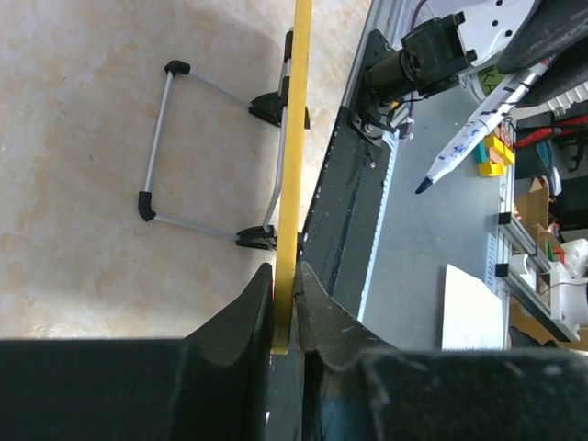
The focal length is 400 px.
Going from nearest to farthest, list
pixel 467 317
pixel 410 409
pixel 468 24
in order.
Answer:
pixel 410 409, pixel 468 24, pixel 467 317

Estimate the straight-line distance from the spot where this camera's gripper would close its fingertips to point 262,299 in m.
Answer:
0.044

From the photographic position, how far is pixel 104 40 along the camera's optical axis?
1.087 feet

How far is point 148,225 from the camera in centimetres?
33.5

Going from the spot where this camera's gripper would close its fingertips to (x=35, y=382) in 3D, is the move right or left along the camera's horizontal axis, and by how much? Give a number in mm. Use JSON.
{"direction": "left", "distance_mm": 18}

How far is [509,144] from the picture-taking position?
944 millimetres

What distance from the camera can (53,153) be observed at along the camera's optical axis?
291mm

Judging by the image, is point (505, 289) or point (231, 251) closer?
point (231, 251)

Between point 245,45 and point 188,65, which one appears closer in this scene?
point 188,65

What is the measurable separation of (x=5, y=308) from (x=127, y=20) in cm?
25.8

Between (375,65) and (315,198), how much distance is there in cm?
23.4

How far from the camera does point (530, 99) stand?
158mm

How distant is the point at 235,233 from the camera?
39.5cm

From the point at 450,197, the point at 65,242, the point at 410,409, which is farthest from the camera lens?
the point at 450,197

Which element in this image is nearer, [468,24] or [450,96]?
[468,24]

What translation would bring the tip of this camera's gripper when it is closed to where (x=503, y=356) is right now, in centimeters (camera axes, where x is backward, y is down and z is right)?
(11.4, -0.7, 2.2)

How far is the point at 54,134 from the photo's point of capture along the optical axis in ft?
0.964

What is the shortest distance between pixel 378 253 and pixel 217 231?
0.260 m

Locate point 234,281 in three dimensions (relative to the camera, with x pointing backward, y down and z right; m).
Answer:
(-0.387, 0.060, -0.058)

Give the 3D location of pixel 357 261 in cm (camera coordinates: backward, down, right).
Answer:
(-51.8, 5.3, 8.2)

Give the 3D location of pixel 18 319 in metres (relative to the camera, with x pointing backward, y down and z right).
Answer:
(-0.262, 0.067, -0.187)

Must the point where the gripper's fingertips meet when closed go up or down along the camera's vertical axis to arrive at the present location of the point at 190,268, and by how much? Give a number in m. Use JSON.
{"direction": "down", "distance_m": 0.024}

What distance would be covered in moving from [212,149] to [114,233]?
0.425 feet

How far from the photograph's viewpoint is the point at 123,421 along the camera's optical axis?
3.1 cm

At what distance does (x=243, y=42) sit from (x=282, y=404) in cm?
39.1

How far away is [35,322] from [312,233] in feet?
0.960

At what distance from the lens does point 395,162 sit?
2.040 feet
